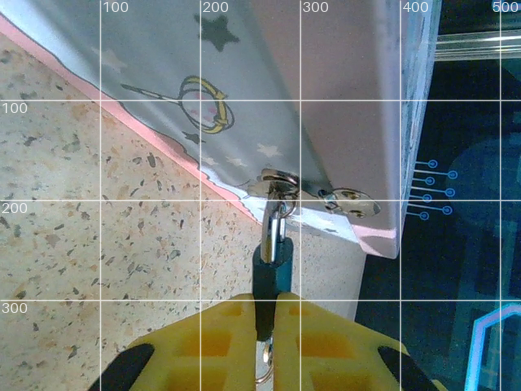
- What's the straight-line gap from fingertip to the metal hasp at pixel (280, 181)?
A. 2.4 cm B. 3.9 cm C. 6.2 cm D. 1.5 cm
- B
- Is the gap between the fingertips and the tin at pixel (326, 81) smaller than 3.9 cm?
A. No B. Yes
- A
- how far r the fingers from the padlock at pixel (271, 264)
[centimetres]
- 1.6 cm
